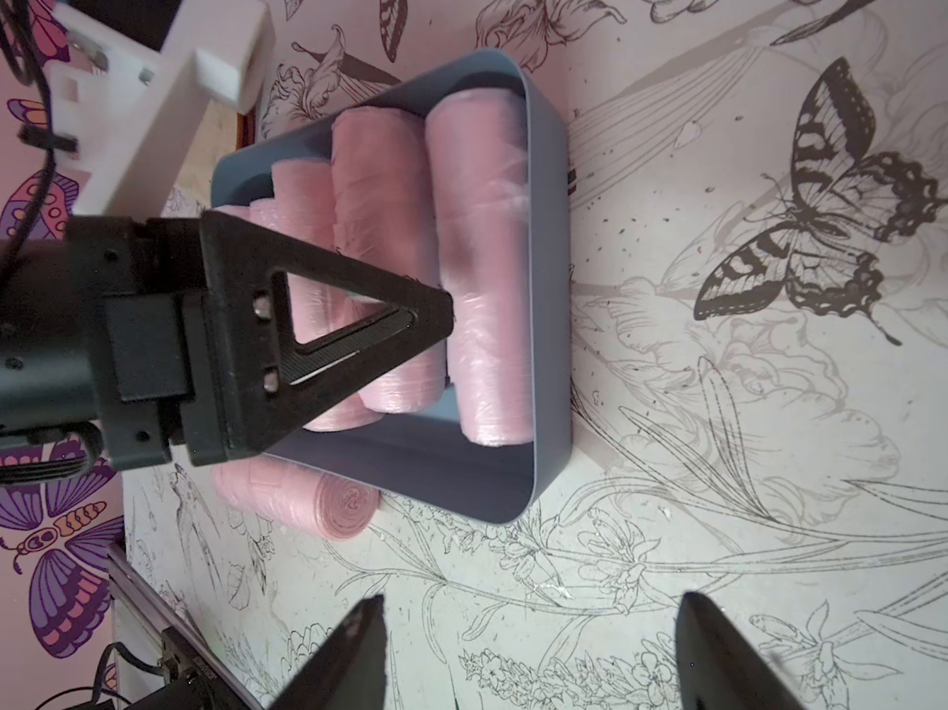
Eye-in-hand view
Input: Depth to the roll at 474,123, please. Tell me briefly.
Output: Estimated at 19.0 centimeters.
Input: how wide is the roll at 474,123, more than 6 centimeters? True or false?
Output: false
